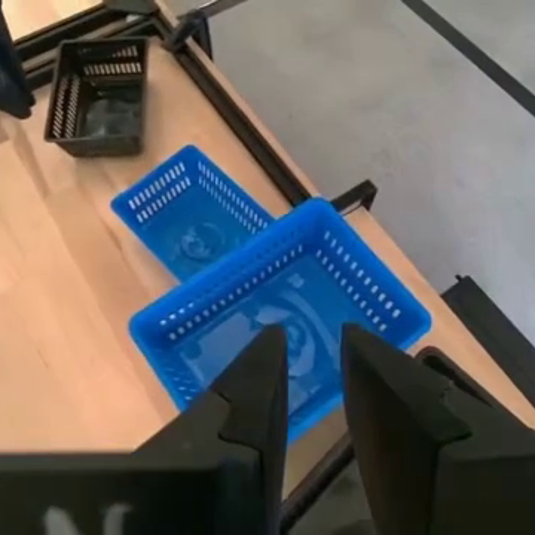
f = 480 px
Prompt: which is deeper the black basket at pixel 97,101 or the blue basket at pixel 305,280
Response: The black basket

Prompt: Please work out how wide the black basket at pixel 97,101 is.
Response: 11.1 centimetres

